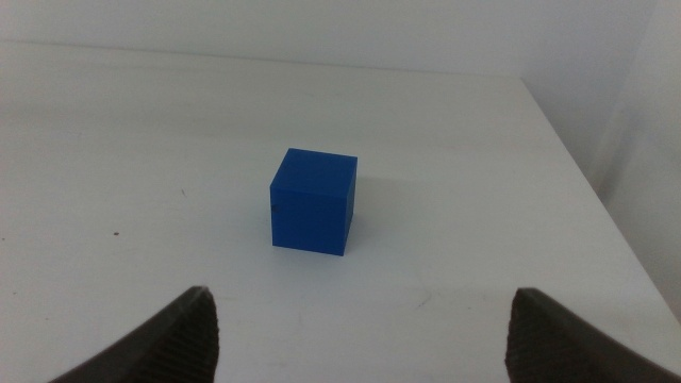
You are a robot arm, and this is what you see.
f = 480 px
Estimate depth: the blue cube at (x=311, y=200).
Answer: 11.8 inches
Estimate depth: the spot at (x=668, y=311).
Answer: 11.6 inches
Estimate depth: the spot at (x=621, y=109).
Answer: 24.1 inches
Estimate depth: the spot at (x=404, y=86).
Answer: 22.7 inches
